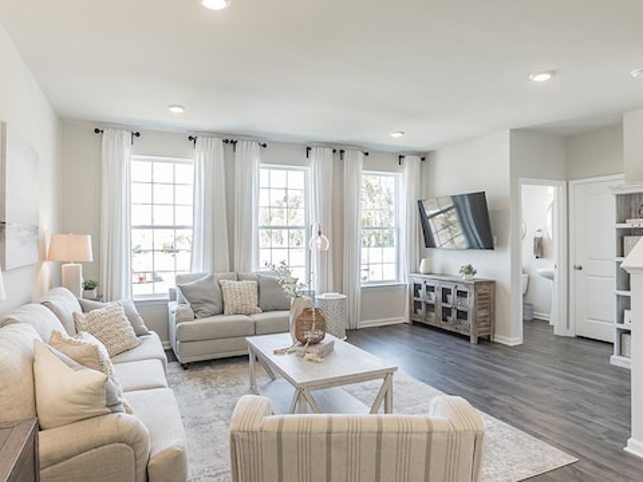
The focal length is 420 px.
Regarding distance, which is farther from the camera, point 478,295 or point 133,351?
point 478,295

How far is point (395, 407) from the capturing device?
3.31 meters

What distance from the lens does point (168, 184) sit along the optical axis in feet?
16.9

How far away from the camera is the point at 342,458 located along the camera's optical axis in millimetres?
1083

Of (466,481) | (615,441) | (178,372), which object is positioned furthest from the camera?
(178,372)

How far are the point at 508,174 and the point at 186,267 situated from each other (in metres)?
4.11

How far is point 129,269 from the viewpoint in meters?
4.78

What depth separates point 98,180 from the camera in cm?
473

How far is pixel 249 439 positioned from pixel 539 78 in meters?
3.59

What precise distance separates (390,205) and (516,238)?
6.40 ft

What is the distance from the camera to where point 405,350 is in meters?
4.95

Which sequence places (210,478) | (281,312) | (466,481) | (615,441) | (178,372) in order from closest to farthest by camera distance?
(466,481)
(210,478)
(615,441)
(178,372)
(281,312)

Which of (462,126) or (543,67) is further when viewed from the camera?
(462,126)

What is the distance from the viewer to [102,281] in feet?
15.2

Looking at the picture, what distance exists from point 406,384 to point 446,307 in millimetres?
2214

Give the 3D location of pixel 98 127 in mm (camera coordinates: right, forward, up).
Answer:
(-2531, 4677, 1283)

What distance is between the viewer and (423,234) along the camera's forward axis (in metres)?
6.52

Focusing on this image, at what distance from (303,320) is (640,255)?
226 cm

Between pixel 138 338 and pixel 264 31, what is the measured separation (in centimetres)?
263

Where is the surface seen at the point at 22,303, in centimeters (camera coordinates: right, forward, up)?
(-209, 287, -44)

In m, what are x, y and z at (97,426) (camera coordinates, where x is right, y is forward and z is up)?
(-0.88, 1.62, -0.73)

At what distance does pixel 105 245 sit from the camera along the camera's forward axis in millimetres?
4650

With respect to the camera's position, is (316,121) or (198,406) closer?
(198,406)
